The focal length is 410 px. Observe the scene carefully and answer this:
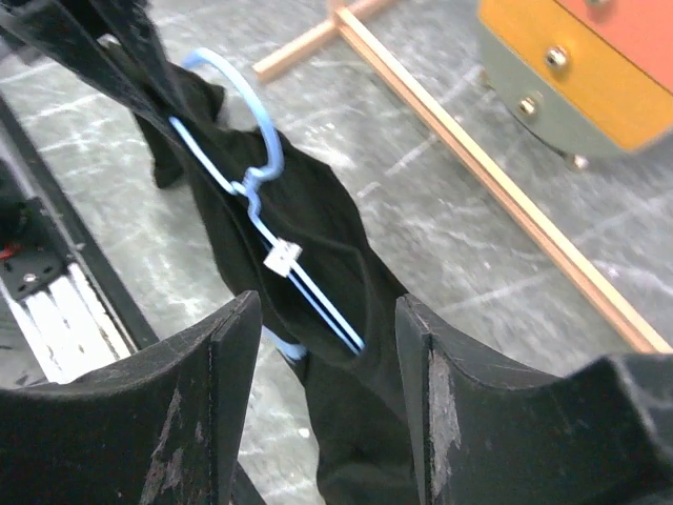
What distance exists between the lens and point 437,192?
50.6 centimetres

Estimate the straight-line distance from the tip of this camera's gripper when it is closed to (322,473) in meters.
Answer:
0.319

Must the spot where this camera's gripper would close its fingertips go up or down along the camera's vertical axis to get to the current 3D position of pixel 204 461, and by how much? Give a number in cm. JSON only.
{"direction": "down", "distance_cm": 2.9}

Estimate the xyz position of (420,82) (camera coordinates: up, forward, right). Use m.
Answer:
(0.223, 0.551, 0.101)

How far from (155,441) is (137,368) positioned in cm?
2.0

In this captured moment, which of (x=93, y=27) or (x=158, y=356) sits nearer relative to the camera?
(x=158, y=356)

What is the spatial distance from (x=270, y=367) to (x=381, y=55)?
40.1cm

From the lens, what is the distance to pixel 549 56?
0.392 meters

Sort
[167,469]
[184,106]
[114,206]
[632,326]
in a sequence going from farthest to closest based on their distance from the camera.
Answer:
[114,206]
[632,326]
[184,106]
[167,469]

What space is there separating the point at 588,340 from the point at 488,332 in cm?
10.8

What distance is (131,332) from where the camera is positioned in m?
0.486

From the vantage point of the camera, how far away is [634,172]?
500 mm

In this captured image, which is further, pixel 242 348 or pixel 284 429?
pixel 284 429

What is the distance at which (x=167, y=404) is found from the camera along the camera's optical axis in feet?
0.233

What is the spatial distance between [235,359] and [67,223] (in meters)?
0.528

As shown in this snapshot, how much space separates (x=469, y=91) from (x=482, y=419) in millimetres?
555

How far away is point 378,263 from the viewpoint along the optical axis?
0.469 meters

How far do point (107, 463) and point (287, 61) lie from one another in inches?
22.88

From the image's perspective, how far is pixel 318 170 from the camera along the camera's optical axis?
0.499 metres

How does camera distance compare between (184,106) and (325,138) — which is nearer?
(184,106)

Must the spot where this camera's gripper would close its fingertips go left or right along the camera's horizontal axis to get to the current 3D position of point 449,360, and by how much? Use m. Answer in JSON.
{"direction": "right", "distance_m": 0.024}

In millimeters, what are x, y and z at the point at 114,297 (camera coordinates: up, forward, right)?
(-58, 496, -279)

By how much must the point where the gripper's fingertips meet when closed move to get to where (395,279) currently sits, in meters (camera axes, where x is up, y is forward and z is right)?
(-0.017, 0.321, 0.061)

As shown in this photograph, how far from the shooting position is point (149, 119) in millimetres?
231

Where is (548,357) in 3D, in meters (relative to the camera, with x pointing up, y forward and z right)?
(-0.117, 0.445, 0.221)

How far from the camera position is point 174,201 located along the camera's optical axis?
52.2 cm

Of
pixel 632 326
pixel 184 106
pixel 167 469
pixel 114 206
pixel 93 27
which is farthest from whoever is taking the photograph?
pixel 114 206
